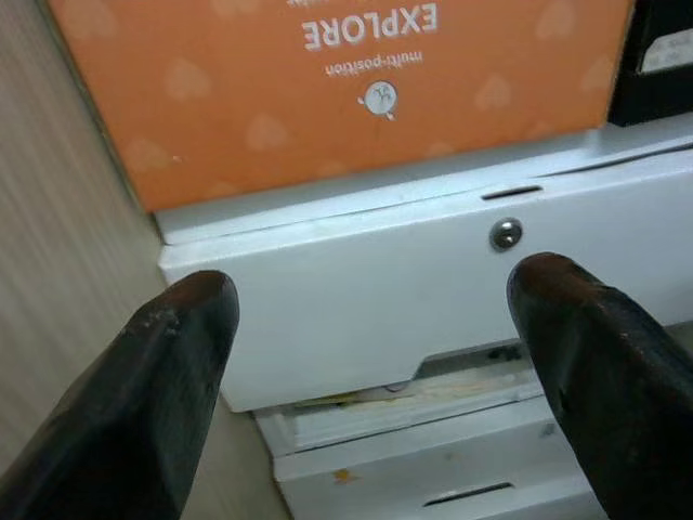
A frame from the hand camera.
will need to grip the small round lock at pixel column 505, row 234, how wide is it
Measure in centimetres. 2.0
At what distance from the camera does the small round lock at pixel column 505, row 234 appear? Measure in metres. 0.263
